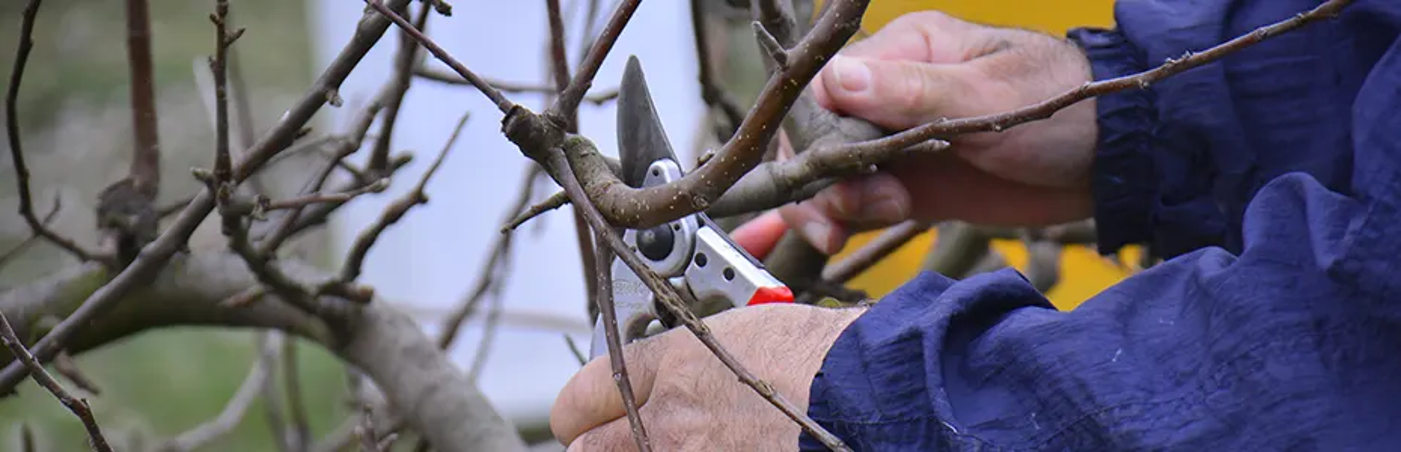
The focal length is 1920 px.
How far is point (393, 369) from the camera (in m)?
0.949
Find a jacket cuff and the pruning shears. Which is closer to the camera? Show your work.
Jacket cuff: pixel (1121, 143), depth ≈ 95.1 cm
Pruning shears: pixel (674, 240), depth ≈ 78.7 cm
Compare the depths: 78.7 < 95.1
Closer to the camera: pruning shears
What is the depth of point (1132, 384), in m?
0.679
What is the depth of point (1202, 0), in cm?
91.7
